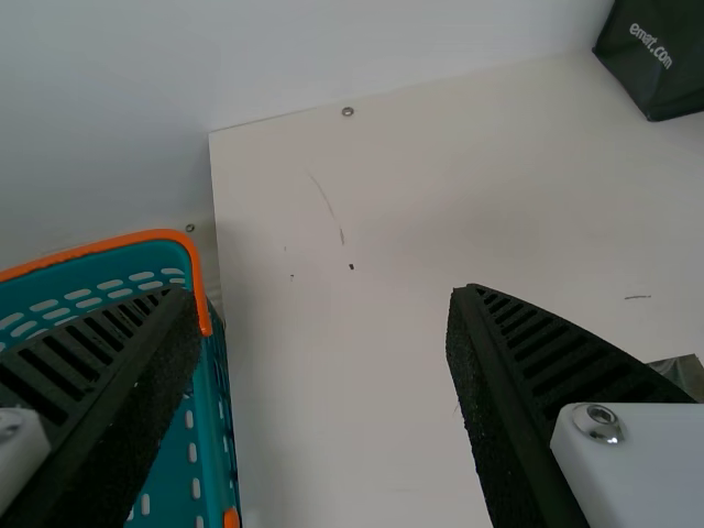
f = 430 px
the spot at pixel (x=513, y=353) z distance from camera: 0.091 meters
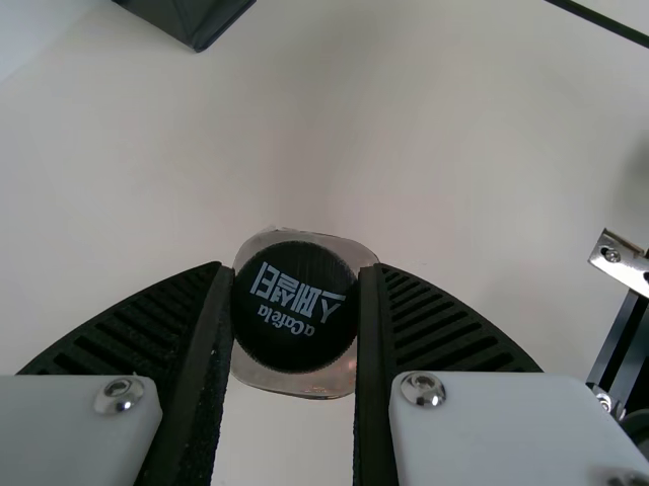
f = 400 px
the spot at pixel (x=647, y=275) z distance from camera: 0.347 meters
